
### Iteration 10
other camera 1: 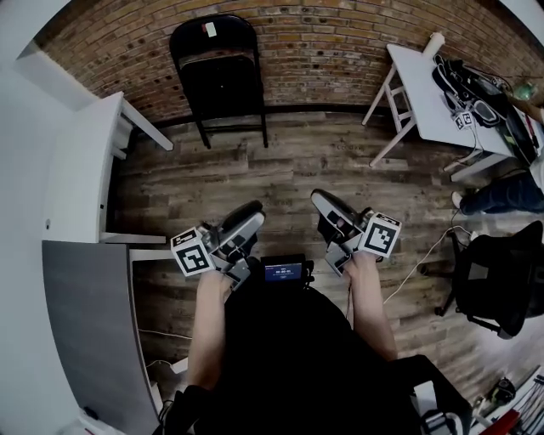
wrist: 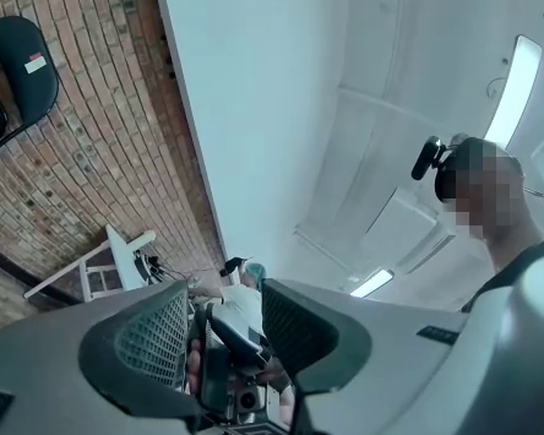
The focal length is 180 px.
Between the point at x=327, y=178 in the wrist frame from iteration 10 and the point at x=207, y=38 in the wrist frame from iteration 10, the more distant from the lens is the point at x=327, y=178 in the wrist frame from iteration 10.

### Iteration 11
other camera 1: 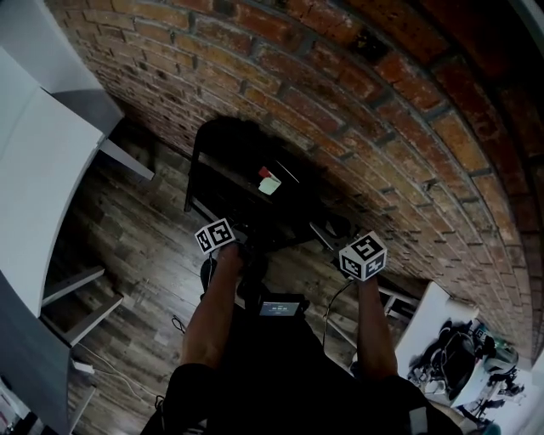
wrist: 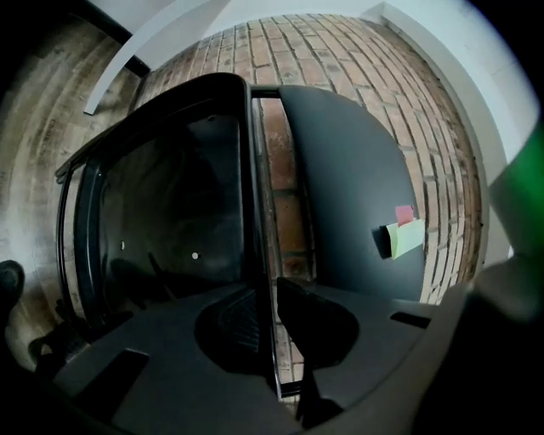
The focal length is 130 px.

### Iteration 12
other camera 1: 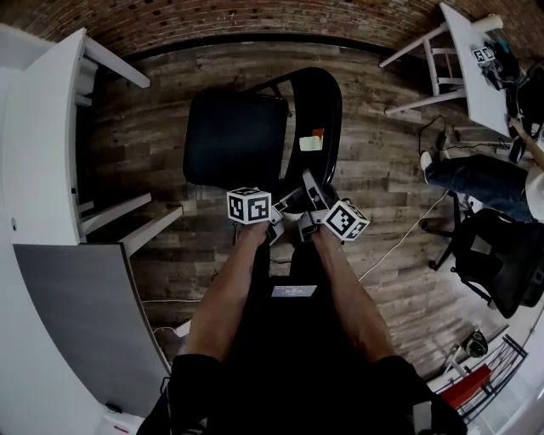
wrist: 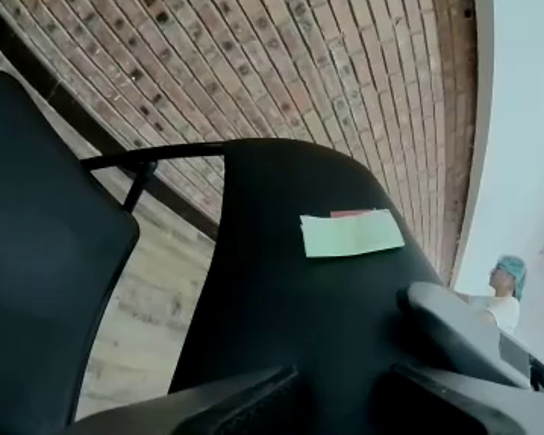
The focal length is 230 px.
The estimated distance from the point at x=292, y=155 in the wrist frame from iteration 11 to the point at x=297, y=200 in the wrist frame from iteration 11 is 0.08 m.
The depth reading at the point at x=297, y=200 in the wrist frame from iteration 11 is 0.22 m.
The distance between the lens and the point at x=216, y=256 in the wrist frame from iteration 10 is 1.99 m.
